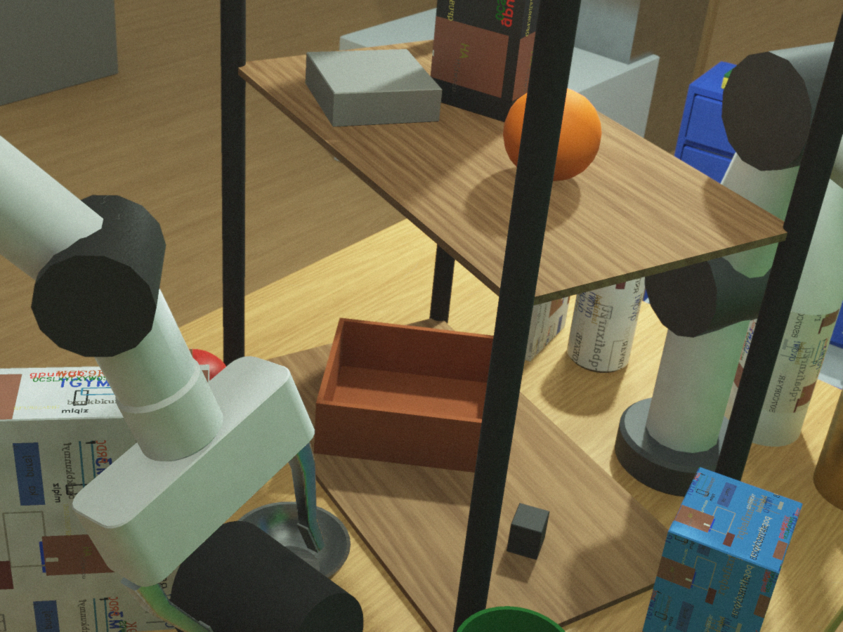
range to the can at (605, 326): 117.6 cm
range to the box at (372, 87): 89.3 cm
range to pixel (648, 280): 100.2 cm
